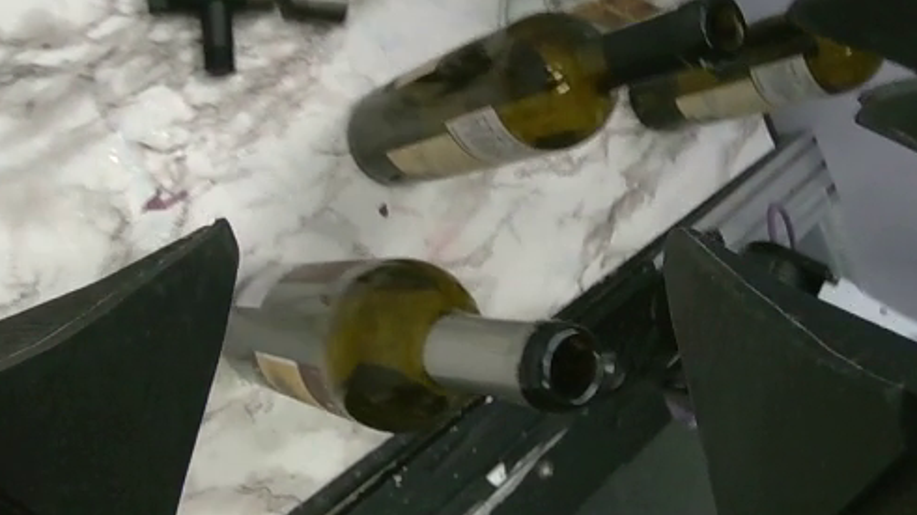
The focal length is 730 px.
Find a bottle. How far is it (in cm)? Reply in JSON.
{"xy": [378, 342], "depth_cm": 28.8}
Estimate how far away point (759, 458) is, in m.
0.10
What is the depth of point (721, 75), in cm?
59.1
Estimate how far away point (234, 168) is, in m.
0.47
